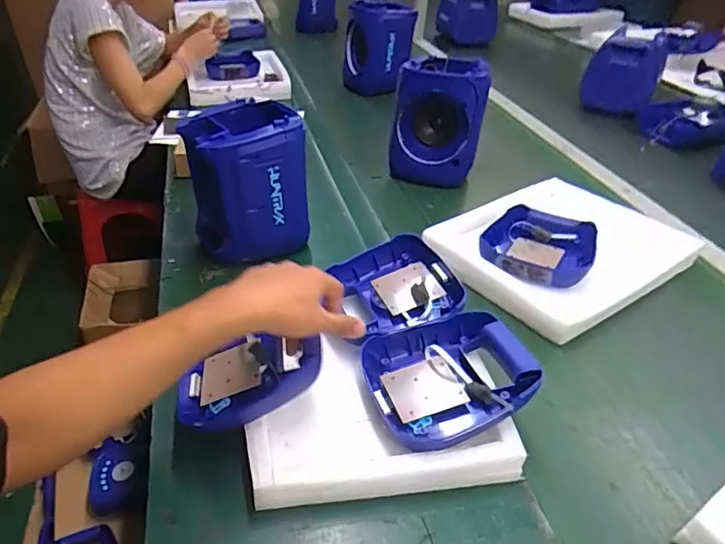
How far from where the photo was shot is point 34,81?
2149 millimetres

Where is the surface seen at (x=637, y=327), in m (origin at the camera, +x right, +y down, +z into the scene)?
(0.399, 0.086, 0.841)

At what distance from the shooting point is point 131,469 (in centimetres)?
115.4

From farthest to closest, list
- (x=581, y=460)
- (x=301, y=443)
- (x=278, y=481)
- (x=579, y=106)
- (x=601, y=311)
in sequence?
(x=579, y=106)
(x=601, y=311)
(x=581, y=460)
(x=301, y=443)
(x=278, y=481)

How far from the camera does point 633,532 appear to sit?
57.2 centimetres

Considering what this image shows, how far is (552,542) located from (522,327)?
33.1 cm

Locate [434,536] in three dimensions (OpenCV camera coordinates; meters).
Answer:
(0.070, 0.263, 0.523)

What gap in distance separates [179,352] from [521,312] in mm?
535

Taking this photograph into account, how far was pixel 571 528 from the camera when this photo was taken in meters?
0.580

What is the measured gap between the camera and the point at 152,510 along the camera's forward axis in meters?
0.512

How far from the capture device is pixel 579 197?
1.121 metres

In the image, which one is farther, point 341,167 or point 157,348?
point 341,167

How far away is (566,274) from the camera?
34.08 inches

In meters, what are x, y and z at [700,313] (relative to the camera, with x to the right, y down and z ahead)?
(0.503, 0.067, 0.875)

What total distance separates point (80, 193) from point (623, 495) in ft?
5.547

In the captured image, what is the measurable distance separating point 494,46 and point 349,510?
232.8 cm

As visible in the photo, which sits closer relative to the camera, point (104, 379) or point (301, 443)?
point (104, 379)

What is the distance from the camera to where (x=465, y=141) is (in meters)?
1.153

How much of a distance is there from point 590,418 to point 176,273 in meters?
0.643

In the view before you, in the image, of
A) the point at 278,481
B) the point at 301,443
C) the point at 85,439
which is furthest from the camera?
the point at 301,443

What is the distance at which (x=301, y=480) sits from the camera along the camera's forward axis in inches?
20.27

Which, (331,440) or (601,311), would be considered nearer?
(331,440)

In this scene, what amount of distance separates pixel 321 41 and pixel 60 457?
2.255 meters
